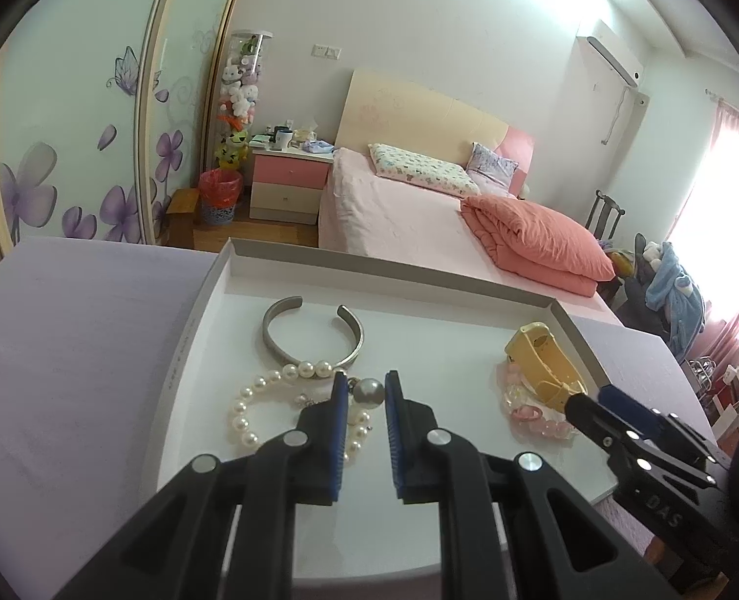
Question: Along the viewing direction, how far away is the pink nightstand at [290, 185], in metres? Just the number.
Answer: 1.63

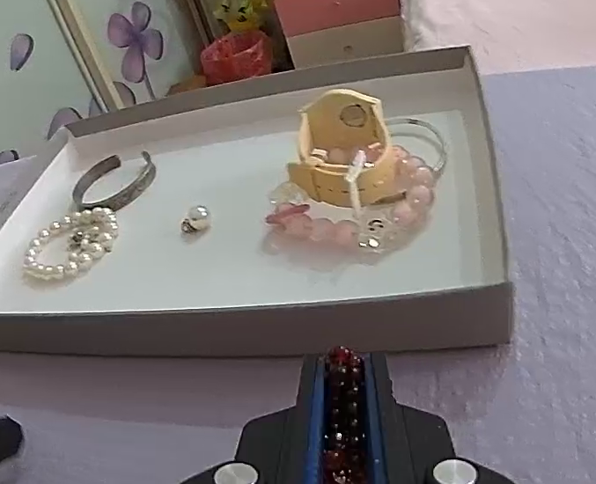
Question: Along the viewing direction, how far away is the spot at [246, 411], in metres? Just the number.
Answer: 0.21

